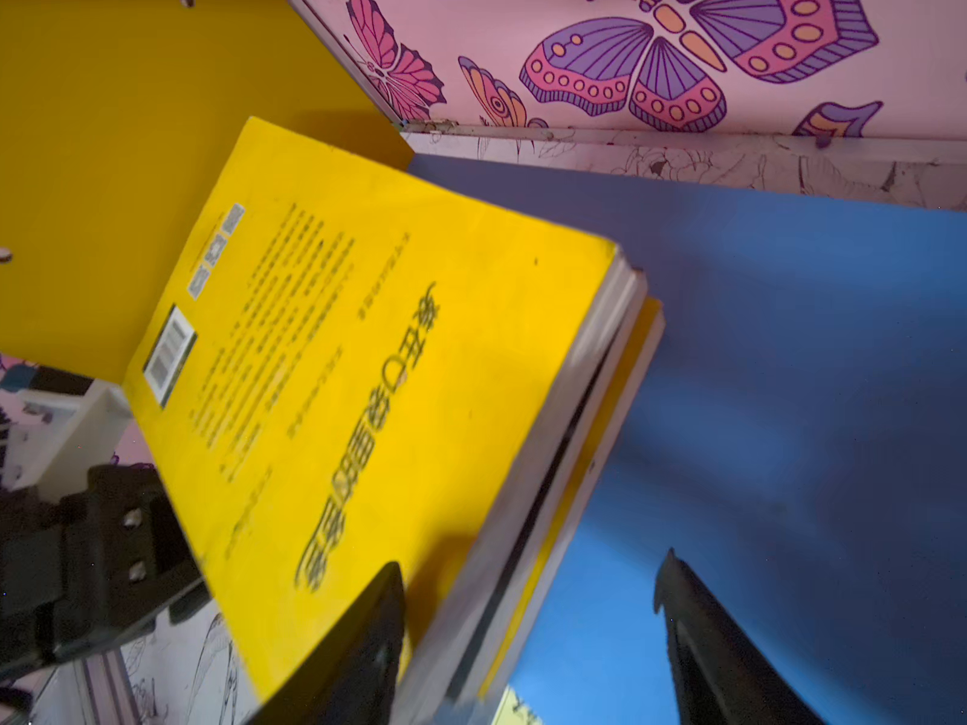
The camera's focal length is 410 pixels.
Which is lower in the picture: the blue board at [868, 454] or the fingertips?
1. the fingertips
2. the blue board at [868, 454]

1

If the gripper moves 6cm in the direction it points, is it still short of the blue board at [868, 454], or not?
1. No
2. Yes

1

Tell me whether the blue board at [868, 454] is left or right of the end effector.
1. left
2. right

2

